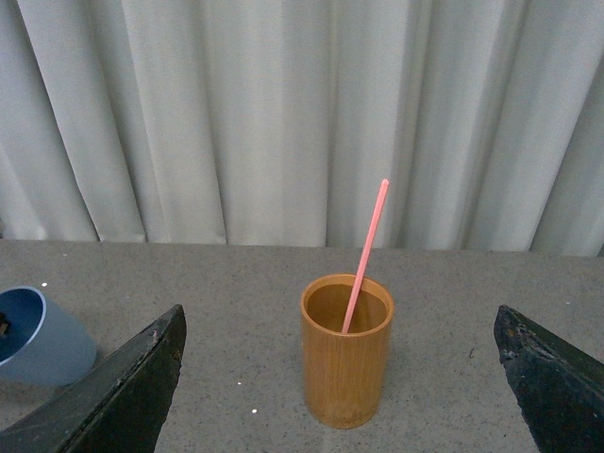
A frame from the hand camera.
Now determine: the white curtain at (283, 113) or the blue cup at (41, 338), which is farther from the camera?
white curtain
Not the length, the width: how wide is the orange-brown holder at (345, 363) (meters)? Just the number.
0.075
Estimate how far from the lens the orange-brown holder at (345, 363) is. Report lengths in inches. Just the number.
12.5
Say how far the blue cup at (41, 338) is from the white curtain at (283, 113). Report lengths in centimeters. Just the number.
38.2
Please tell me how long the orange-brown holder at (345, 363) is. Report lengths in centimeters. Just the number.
15.0
